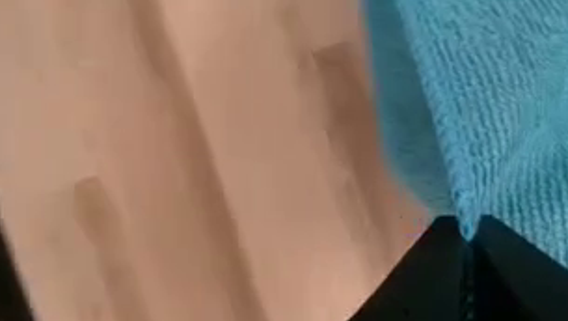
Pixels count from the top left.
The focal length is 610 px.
Input: Is distance camera to pixel [419, 131] smaller than 0.3 m? Write 1 for yes and 0 for no.
Output: 1
Input: Is distance camera to pixel [406, 103] smaller than 0.4 m? Write 1 for yes and 0 for no.
Output: 1
Input: Is distance camera to pixel [436, 269] smaller than 0.05 m? Write 1 for yes and 0 for no.
Output: 0
Input: Is distance camera to pixel [501, 58] smaller than 0.06 m? Write 1 for yes and 0 for no.
Output: 0
Input: Is distance camera to pixel [284, 299] smaller than 0.087 m? Write 1 for yes and 0 for no.
Output: 0
Input: Is distance camera to pixel [112, 118] smaller than 0.12 m? Write 1 for yes and 0 for no.
Output: 0
Input: What's the 3D distance pixel [406, 103] to pixel [112, 118], in m? Digits only.
Output: 0.102
